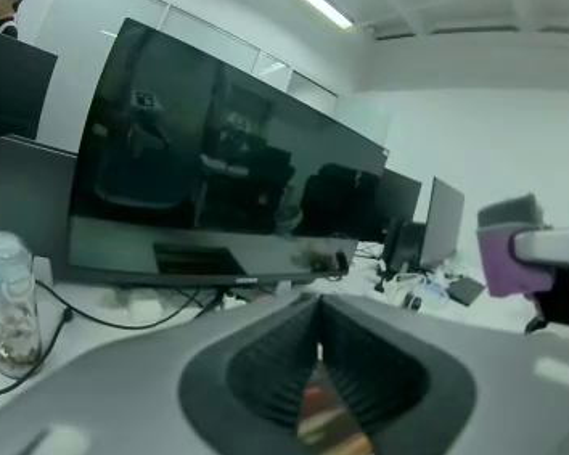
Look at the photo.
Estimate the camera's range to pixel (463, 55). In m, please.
Close to 2.12 m.

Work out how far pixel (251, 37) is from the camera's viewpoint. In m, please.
2.47 m from the camera.

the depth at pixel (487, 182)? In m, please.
Somewhere near 1.97 m.

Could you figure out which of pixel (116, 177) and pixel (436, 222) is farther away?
Probably pixel (436, 222).

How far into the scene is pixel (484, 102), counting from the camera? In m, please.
Depth: 1.96 m.

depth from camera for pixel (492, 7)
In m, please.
Somewhere near 1.55 m.

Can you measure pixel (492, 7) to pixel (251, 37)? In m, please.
roughly 3.23 m

